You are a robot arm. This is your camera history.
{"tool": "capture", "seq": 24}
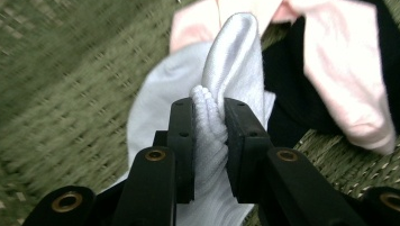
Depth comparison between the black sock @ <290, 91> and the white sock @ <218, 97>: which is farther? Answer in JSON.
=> {"estimate": "black sock"}
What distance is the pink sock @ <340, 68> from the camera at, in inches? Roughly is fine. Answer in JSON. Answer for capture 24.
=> {"estimate_in": 7}
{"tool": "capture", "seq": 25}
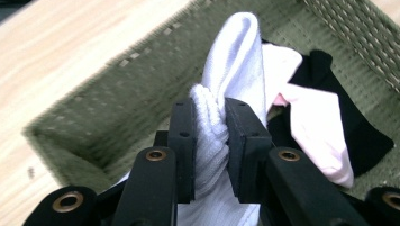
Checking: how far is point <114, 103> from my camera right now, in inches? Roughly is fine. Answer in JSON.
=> {"estimate_in": 11}
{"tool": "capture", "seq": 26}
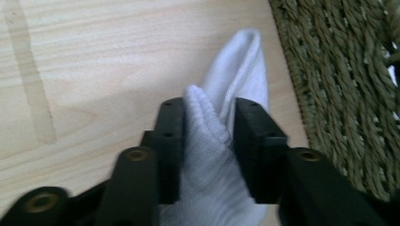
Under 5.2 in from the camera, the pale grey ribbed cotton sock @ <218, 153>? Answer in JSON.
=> {"estimate": true}
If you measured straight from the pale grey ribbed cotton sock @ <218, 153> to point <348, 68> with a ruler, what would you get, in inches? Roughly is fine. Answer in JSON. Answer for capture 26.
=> {"estimate_in": 3}
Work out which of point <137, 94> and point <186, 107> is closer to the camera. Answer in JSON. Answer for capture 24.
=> {"estimate": "point <186, 107>"}
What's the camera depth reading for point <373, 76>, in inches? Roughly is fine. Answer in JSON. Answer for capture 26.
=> {"estimate_in": 4}
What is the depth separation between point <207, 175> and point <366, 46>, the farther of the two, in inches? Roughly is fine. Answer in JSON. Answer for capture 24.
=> {"estimate_in": 4}
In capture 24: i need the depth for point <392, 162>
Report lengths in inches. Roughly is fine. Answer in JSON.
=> {"estimate_in": 7}
